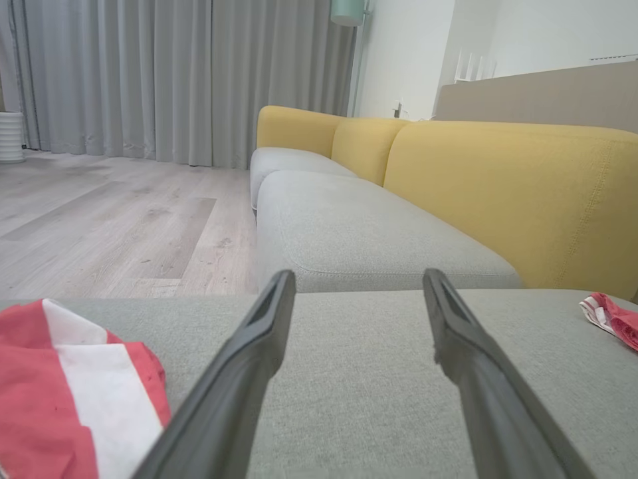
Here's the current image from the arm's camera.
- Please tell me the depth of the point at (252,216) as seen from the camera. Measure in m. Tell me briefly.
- Estimated at 2.02 metres.
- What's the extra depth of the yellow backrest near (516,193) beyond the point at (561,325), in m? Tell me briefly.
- The yellow backrest near (516,193) is 0.41 metres farther back.
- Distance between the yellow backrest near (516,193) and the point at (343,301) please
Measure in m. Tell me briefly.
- roughly 0.63 metres
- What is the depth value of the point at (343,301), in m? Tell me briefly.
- Roughly 0.41 metres from the viewpoint.
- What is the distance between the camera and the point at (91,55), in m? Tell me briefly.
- About 3.07 metres.
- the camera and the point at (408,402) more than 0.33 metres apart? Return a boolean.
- false
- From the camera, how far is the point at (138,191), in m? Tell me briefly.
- 2.22 metres or so.
